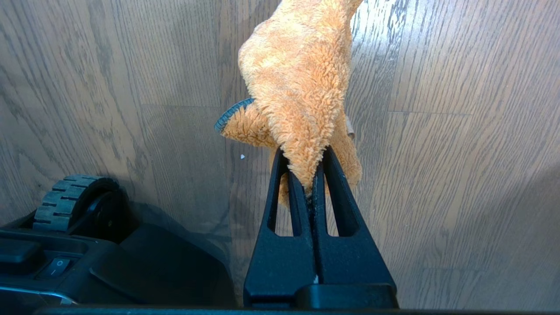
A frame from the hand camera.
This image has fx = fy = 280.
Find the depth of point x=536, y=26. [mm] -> I'd estimate 349 mm.
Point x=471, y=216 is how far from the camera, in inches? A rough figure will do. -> Somewhere near 19 in.
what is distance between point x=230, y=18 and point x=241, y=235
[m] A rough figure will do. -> About 0.36 m apart.
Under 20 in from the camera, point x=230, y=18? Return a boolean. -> True
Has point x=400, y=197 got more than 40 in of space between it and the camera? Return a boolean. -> False
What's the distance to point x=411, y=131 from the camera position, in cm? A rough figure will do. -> Approximately 42 cm.
